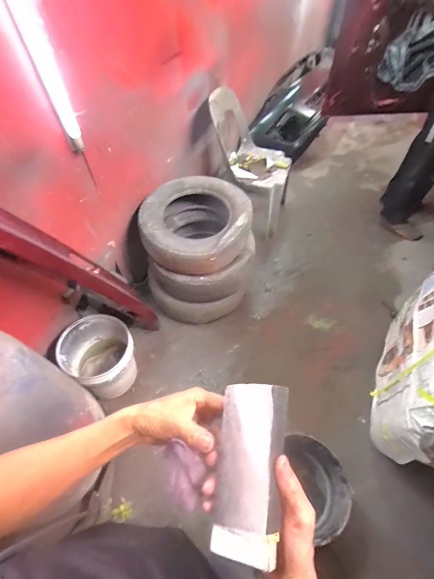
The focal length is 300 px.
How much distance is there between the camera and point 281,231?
6.386 feet

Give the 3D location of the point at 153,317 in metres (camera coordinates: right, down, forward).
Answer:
(-0.316, 0.138, 1.490)

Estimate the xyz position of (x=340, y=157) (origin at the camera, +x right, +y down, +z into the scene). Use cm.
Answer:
(96.0, -102.4, 231.4)

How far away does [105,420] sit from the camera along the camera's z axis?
0.399 meters

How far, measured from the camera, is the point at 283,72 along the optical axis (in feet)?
7.163

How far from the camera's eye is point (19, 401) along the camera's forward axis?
677mm

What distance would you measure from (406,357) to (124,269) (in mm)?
1280

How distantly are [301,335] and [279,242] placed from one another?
62.3 cm

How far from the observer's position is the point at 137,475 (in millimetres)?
1256

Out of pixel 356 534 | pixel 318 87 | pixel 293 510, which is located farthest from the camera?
pixel 318 87

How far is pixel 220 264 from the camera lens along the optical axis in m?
1.339

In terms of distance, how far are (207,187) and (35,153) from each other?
74.7 cm

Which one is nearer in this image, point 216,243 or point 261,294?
point 216,243

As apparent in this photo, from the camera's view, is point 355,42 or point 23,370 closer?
point 23,370

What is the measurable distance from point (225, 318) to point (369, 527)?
3.382 ft

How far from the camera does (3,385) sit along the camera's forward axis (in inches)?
25.39

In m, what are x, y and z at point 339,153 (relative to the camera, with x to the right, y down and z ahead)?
(0.950, -1.059, 2.323)

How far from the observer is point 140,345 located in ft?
5.037

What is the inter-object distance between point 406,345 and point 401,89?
1672mm

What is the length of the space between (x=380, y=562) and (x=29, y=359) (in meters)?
1.404

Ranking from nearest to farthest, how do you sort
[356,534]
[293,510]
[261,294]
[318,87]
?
[293,510], [356,534], [261,294], [318,87]

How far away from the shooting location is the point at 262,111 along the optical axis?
2.189 meters

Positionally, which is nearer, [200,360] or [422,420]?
[422,420]
